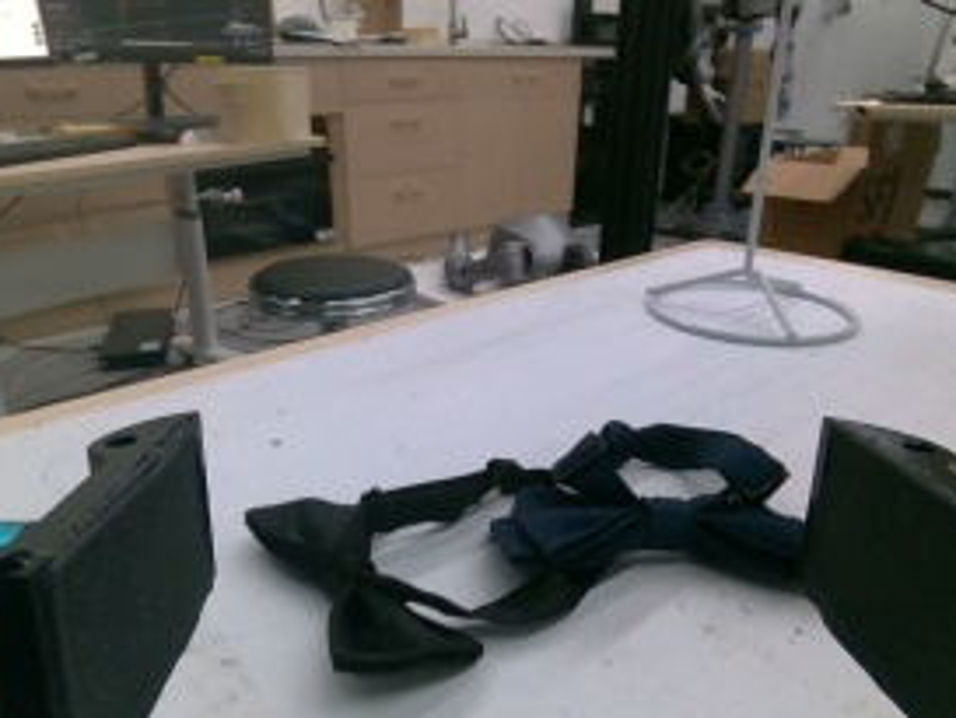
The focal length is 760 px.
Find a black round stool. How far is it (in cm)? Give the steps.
Position in the image: (323, 288)
Opposite edges: (250, 294), (411, 294)
Size in the image = 411 - 250 = 161 px
Real size ~ 29.9 cm
Distance = focal length * real size / size in the image = 760 * 29.9 / 161 = 141.1 cm
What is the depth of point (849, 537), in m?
0.092
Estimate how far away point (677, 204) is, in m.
3.602
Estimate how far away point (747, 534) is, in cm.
25.6
